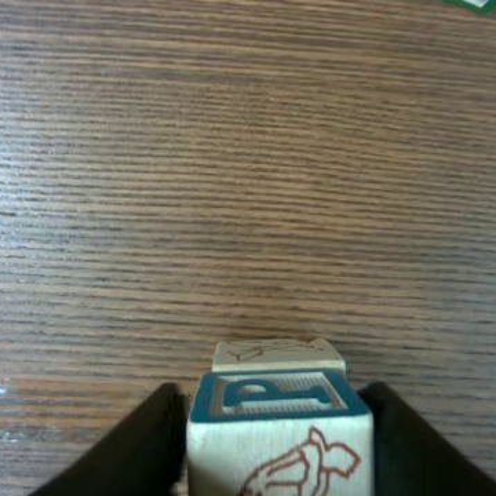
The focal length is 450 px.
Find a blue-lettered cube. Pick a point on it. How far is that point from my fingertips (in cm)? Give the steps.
Where the fingertips would meet: at (273, 407), depth ≈ 9.5 cm
Blue-lettered cube: at (279, 420), depth ≈ 7.0 cm
Forward = object depth − fingertip depth = 7.0 − 9.5 = -2.5 cm
Right of the fingertips ≈ 0.1 cm
Down from the fingertips ≈ -0.7 cm
Straight-line distance = √(forward² + right² + down²) = √((-2.5)² + 0.1² + (-0.7)²) = 2.6 cm
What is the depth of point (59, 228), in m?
0.125
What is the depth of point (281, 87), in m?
0.129
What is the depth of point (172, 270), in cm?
12.7
